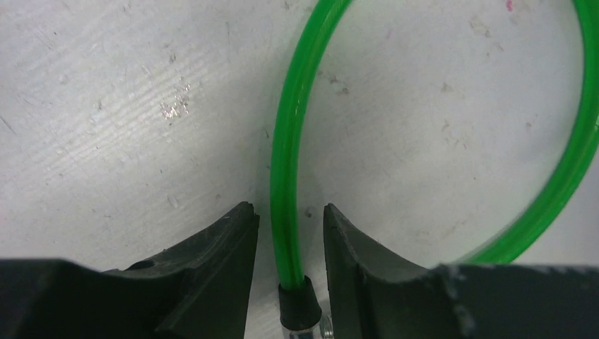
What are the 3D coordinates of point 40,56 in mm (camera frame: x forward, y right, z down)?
(121, -103, -47)

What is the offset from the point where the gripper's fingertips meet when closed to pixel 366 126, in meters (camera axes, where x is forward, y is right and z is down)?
(0.006, 0.040, -0.041)

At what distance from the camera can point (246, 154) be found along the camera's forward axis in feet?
0.480

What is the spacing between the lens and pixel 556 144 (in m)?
0.183

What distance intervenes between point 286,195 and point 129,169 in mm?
72

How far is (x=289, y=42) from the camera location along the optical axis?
13.9 centimetres

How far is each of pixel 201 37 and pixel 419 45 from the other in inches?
4.12

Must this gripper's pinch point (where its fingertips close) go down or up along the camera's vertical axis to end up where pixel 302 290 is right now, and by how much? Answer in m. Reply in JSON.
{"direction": "down", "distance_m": 0.041}

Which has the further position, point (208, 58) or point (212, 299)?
point (208, 58)

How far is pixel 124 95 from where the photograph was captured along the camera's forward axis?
0.427 ft

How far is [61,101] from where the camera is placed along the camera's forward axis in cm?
12.6

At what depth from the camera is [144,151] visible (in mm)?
137

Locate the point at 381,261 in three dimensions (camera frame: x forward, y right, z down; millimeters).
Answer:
(78, 21, 22)

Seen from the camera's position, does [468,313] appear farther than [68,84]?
No

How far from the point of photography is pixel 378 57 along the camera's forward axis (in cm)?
14.9

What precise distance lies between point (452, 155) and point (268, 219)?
10.8 cm

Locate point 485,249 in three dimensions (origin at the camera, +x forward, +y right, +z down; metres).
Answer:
(0.187, 0.116, 0.047)

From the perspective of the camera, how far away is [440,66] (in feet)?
0.514

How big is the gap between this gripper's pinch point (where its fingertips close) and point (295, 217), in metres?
0.006

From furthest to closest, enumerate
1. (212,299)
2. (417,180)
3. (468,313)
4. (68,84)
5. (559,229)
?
1. (559,229)
2. (417,180)
3. (68,84)
4. (212,299)
5. (468,313)

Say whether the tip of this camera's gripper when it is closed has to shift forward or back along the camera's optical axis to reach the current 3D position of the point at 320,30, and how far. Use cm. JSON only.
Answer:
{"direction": "back", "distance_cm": 2.0}

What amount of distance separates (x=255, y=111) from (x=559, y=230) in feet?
0.696

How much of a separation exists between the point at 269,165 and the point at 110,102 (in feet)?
0.243

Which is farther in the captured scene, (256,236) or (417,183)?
(417,183)

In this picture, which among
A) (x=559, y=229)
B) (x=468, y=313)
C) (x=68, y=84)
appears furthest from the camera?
(x=559, y=229)

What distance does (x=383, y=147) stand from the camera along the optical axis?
0.526ft

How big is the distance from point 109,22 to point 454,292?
0.150 m
